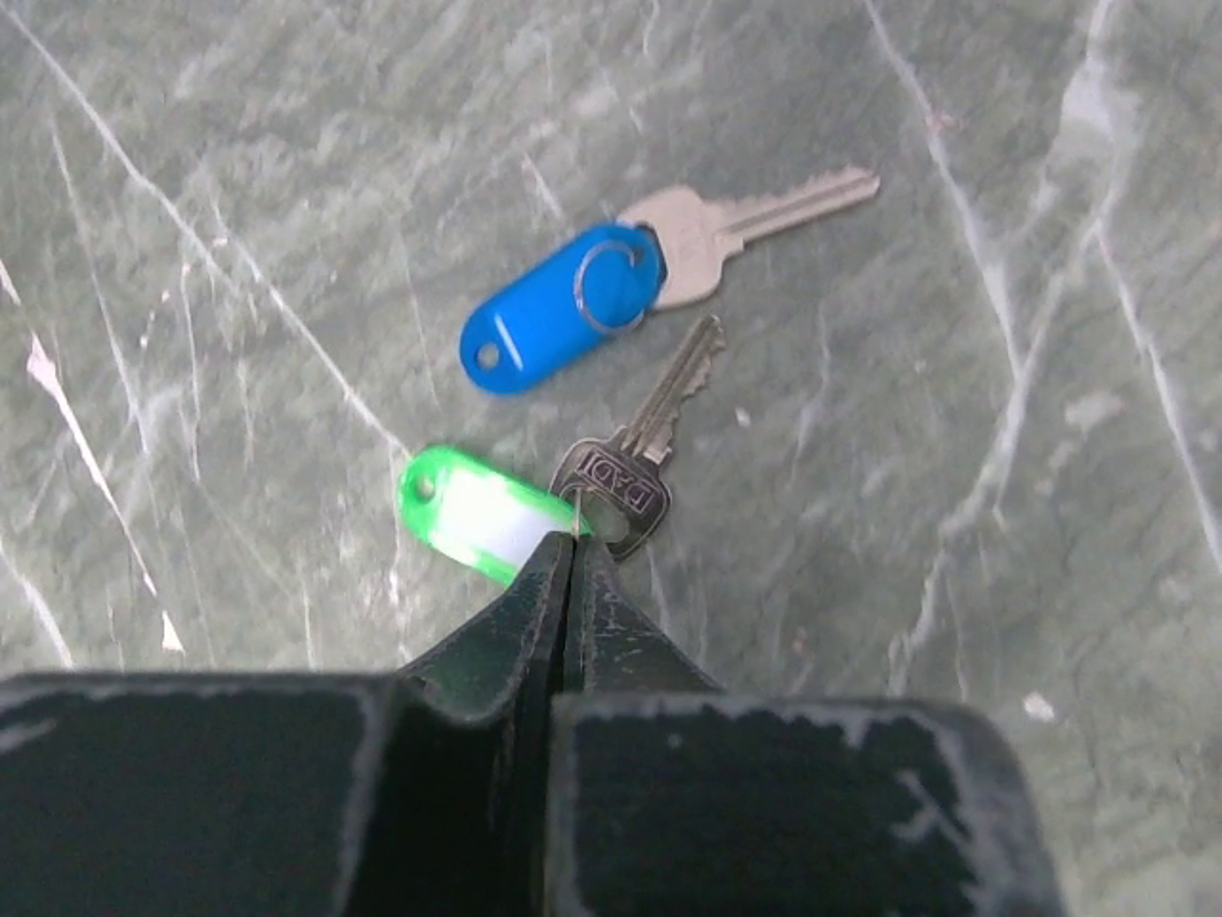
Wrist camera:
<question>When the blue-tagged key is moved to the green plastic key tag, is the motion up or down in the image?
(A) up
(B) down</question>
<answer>(B)</answer>
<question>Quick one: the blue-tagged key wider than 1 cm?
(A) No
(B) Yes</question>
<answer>(B)</answer>
